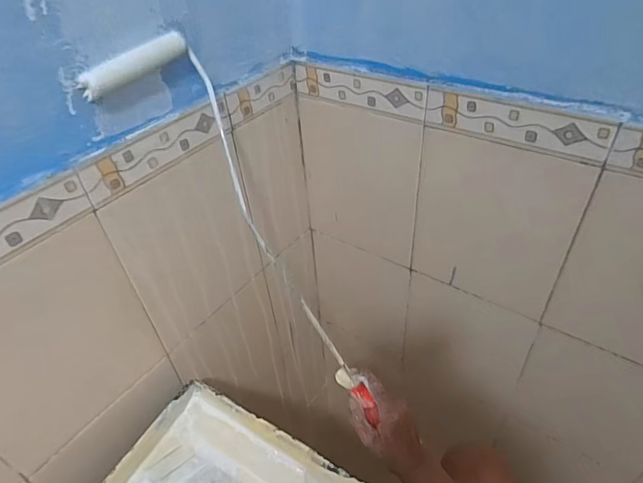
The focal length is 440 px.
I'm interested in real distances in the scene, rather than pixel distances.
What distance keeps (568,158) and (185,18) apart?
1.414ft

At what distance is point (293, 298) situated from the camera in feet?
2.717

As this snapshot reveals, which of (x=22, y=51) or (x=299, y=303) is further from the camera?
(x=299, y=303)

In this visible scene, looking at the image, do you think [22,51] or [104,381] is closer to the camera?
[22,51]

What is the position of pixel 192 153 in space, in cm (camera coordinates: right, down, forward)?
(-15.2, -10.3, 52.0)

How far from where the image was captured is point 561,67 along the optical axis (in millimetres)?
444

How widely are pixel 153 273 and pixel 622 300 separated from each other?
55.7 cm

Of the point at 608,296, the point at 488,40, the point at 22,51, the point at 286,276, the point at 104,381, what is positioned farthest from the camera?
the point at 286,276

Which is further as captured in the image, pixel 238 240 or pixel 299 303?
pixel 299 303

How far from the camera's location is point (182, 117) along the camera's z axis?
502 millimetres

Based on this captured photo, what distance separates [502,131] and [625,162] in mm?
122

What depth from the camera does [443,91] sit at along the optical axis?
0.508 meters

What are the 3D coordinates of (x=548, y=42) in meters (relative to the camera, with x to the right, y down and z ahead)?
(0.227, -0.198, 0.442)

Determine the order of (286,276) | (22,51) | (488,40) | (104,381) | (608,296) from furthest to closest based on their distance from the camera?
(286,276) > (104,381) > (608,296) > (488,40) > (22,51)

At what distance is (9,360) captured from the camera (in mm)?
552

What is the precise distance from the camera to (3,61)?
34.8 cm

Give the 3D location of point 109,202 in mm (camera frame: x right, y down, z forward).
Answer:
(-220, -40, 458)

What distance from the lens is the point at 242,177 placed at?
2.008 feet

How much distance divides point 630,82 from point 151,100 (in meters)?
0.473

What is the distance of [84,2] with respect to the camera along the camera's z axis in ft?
1.257

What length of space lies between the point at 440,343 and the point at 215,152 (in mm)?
512

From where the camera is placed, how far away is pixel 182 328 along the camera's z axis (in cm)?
61.5

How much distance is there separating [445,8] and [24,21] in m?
0.402
